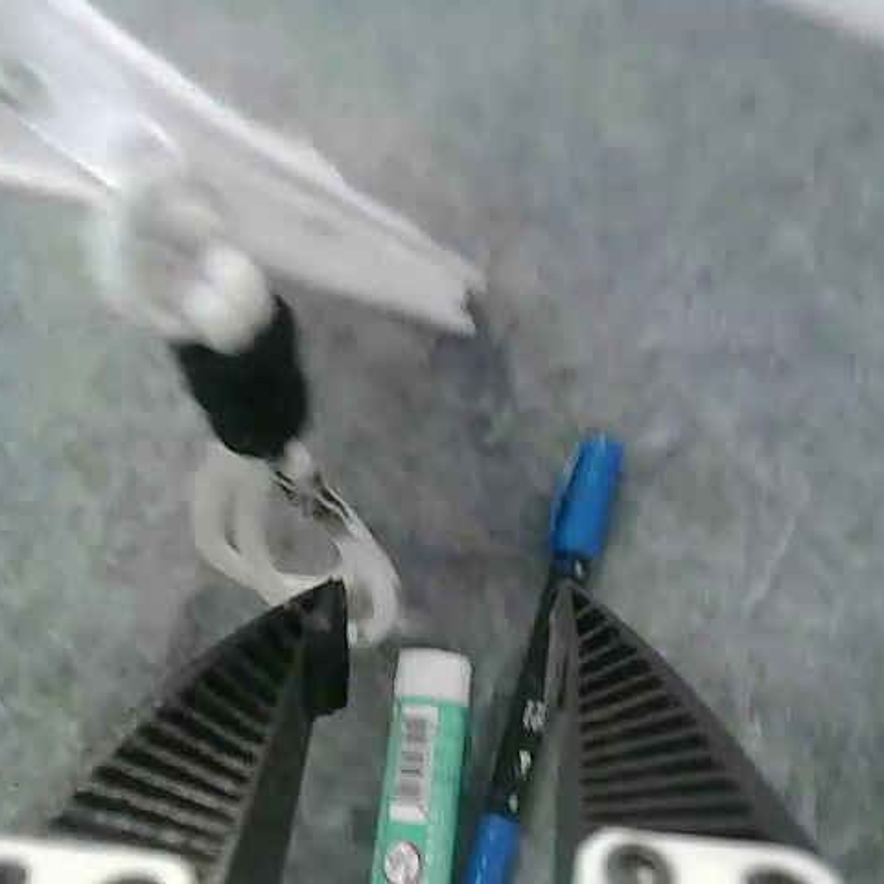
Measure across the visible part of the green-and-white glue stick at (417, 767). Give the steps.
Physical size ≈ 1.9 cm
Endpoints: (386, 764), (463, 772)
Apparent size = √((463 − 386)² + (772 − 764)²) = 77 px
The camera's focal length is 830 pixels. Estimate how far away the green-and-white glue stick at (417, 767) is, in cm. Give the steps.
Depth = focal length × physical size ÷ apparent size = 830 × 1.9 ÷ 77 = 20.5 cm
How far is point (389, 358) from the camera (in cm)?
28.3
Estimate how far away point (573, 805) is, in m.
0.085
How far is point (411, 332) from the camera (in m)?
0.287
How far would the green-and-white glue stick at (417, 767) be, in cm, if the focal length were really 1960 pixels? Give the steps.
Depth = focal length × physical size ÷ apparent size = 1960 × 1.9 ÷ 77 = 48.4 cm
